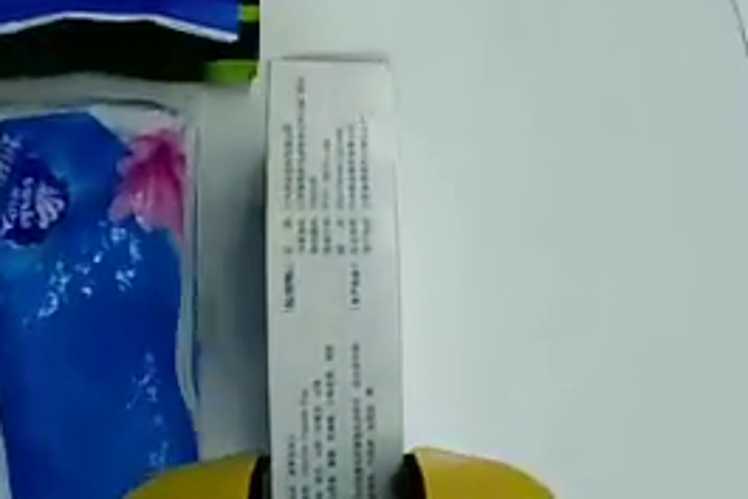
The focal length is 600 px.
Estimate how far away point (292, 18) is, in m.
0.198
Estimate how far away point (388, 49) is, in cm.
20.2
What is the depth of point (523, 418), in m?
0.184
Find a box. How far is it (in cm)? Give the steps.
Location: (328, 142)
Edges: (270, 326), (400, 323)
Span in the image = sqrt((400 - 270)^2 + (326 - 323)^2) = 130 px
Physical span: about 2.6 cm
Depth = focal length * physical span / span in the image = 600 * 2.6 / 130 = 12.0 cm
